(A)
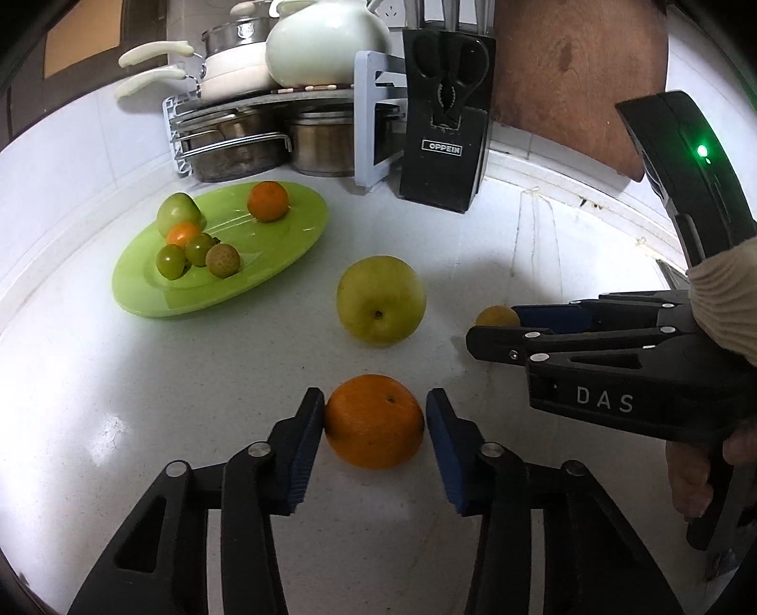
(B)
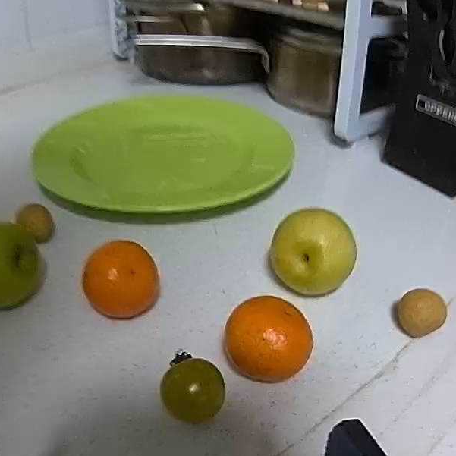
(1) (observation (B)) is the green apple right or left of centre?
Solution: right
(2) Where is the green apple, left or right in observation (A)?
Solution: left
